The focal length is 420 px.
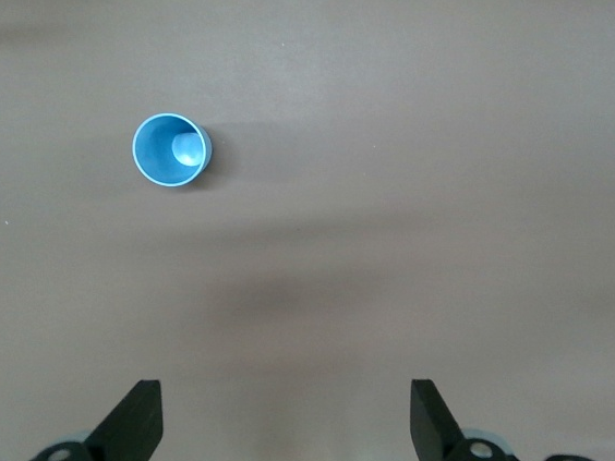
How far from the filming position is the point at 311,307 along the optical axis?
62.9 centimetres

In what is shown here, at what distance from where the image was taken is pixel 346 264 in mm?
615

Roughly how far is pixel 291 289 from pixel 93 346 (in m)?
0.307

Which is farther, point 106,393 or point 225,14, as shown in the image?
point 106,393

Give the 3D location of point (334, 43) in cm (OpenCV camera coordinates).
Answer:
(3.4, -24.1, 53.9)

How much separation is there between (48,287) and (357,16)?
0.561 metres

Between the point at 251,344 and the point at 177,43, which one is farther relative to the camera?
the point at 251,344

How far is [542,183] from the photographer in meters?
0.598

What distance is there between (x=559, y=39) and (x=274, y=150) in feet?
1.335

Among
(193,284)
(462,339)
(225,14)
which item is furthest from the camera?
(462,339)

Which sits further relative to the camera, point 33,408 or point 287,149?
point 33,408

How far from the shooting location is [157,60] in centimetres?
53.4

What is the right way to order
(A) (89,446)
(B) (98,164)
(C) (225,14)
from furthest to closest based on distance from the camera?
(B) (98,164) > (C) (225,14) > (A) (89,446)

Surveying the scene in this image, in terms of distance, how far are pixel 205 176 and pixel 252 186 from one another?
0.065 m

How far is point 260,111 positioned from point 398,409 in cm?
50.8

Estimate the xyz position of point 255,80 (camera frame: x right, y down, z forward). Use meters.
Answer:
(-0.067, -0.195, 0.546)

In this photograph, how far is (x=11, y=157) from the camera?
21.83 inches

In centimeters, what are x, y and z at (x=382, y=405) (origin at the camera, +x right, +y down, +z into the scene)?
(12.1, 28.3, 67.8)

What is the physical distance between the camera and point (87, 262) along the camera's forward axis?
596 mm

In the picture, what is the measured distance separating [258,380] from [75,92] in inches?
18.90

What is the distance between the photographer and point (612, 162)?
23.39 inches

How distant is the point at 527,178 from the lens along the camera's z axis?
595 mm

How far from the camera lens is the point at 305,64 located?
0.544m
